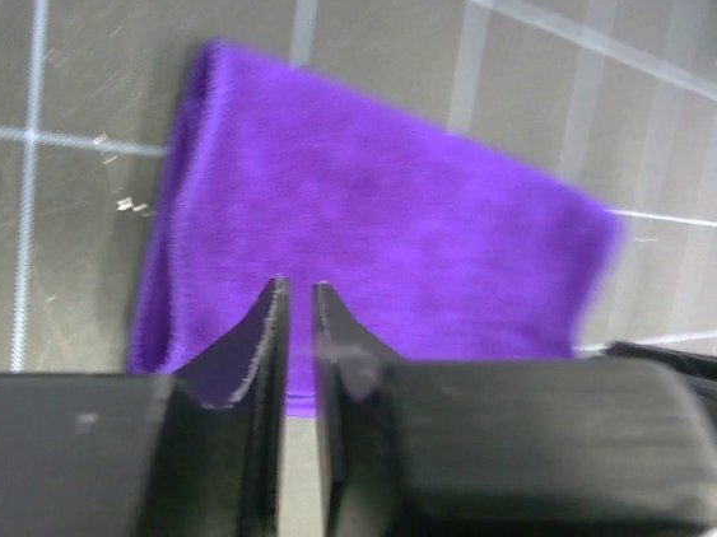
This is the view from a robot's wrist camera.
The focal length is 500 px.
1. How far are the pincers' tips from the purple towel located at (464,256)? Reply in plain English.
About 6.8 inches straight-line.
